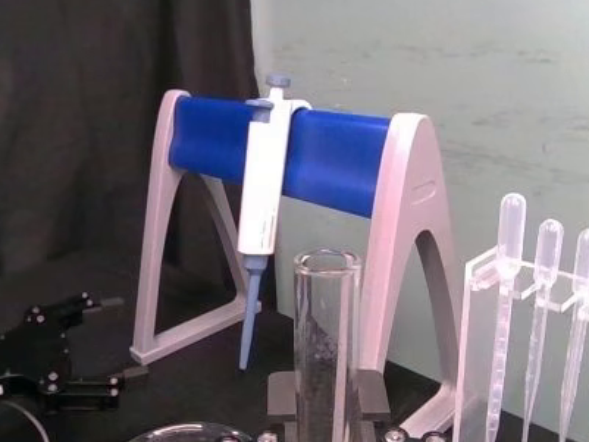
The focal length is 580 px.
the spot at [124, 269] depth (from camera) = 83 cm
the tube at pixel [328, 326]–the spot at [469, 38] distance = 68 cm
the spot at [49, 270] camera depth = 81 cm
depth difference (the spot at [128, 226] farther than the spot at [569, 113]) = 24 cm
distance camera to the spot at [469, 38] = 74 cm
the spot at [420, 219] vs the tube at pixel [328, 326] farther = the spot at [420, 219]
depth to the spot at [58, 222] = 85 cm
